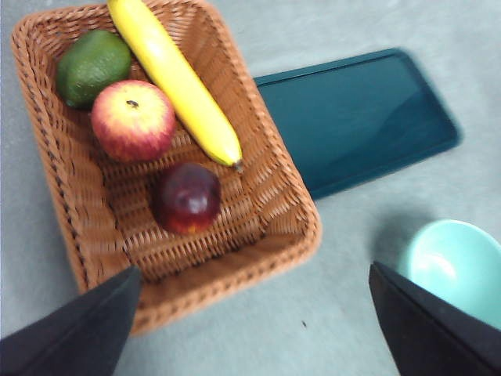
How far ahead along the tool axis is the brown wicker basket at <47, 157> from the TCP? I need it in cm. 16.6 cm
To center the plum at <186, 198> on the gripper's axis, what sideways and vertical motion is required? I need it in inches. Left 2.2 in, then down 1.4 in
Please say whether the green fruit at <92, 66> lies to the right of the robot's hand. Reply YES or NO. NO
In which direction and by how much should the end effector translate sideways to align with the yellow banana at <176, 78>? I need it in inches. Left 3.0 in
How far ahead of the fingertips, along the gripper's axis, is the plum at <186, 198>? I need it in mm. 158 mm
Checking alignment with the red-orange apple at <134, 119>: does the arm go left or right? Left
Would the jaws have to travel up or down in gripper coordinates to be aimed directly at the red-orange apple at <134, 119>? Up
